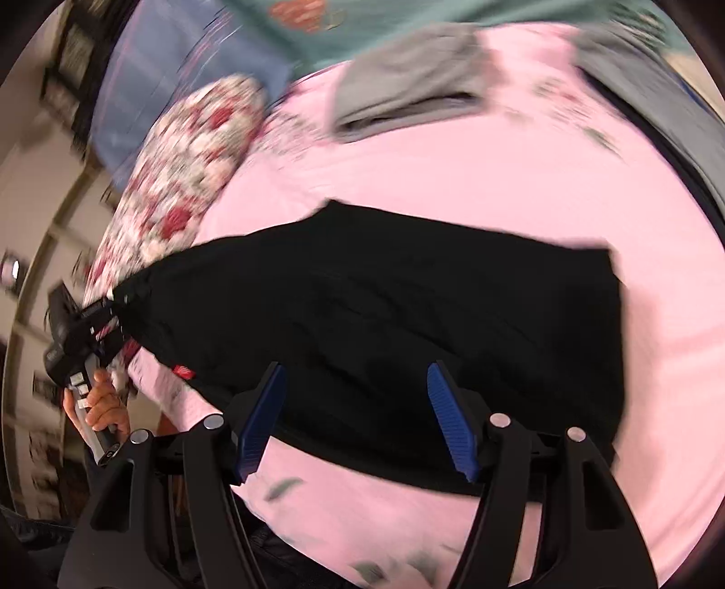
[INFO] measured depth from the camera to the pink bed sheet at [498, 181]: 23.2 centimeters
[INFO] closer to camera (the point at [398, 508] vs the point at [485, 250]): the point at [398, 508]
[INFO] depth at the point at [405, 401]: 17.0 centimeters
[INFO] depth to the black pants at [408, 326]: 20.2 centimeters
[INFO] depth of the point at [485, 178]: 24.1 centimeters
